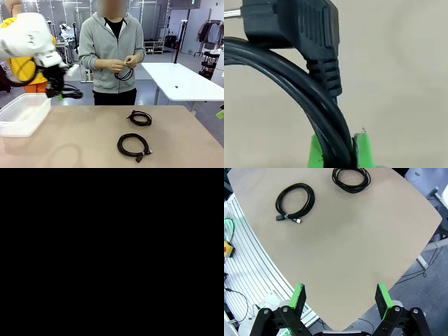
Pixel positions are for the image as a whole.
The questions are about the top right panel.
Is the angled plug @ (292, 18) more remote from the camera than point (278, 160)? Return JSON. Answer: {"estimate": false}
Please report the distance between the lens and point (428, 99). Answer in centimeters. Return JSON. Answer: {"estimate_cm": 39.3}
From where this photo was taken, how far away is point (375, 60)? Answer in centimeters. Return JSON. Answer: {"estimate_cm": 38.6}
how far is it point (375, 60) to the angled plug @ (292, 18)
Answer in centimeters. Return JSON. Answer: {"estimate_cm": 28.1}
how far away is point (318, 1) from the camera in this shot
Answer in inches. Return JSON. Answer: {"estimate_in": 4.7}
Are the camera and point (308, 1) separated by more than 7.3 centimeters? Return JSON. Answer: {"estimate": true}
